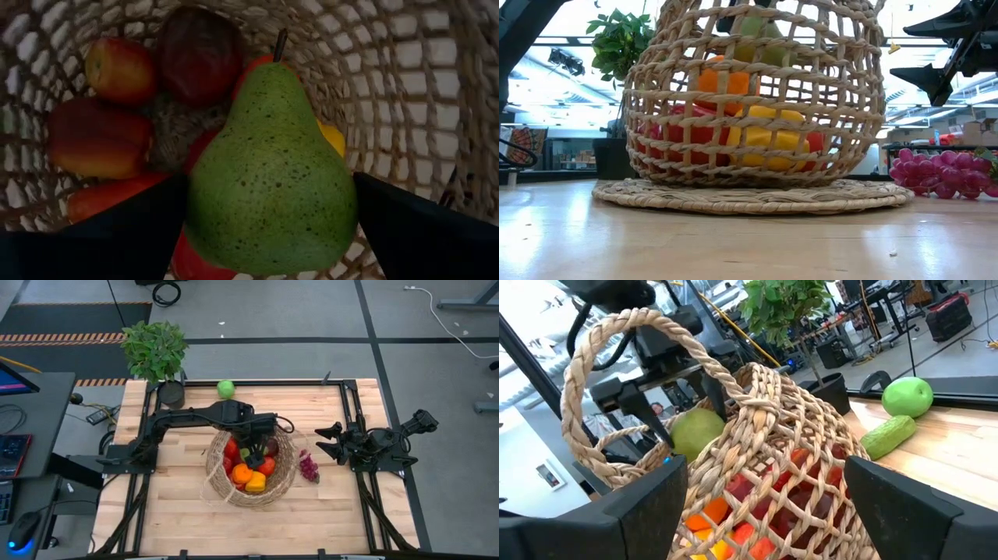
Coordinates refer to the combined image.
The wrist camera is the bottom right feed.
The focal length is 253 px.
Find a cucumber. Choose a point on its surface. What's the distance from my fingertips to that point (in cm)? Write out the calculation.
Where the fingertips would meet: pixel (770, 464), depth ≈ 10.9 cm
Cucumber: pixel (888, 436), depth ≈ 43.4 cm
Ahead = object depth - fingertip depth = 43.4 - 10.9 = 32.5 cm
Right of the fingertips ≈ 23.6 cm
Down from the fingertips ≈ 0.7 cm
Total distance = √(ahead² + right² + down²) = √(32.5² + 23.6² + 0.7²) = 40.2 cm
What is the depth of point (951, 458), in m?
0.35
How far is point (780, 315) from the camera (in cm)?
59.2
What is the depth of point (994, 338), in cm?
281.8
